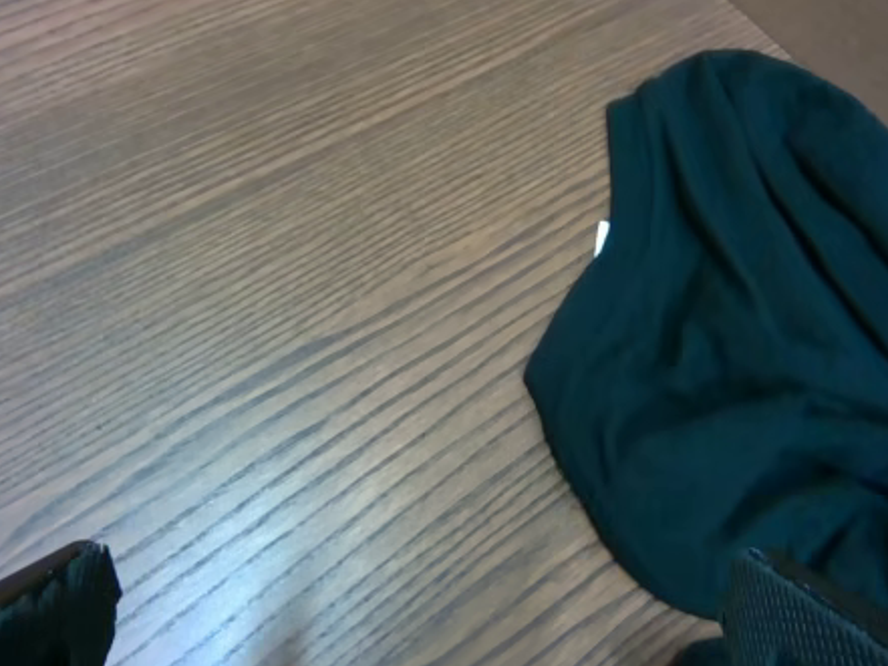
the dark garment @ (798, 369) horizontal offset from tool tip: right 159 millimetres
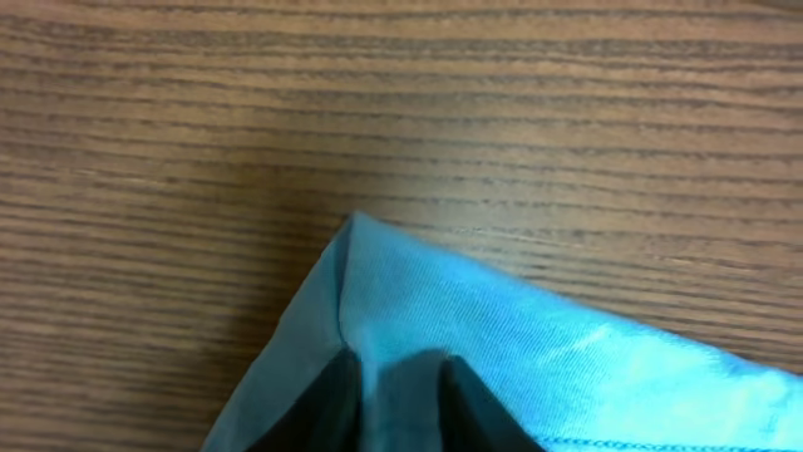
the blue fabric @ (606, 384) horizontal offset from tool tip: right 55 millimetres
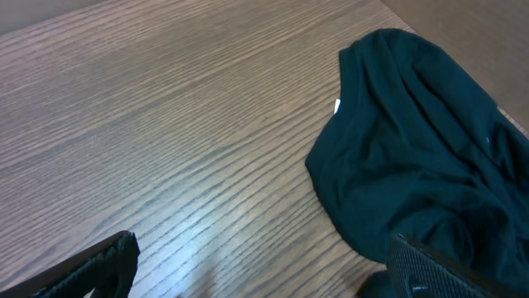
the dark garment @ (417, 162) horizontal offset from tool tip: right 158 millimetres
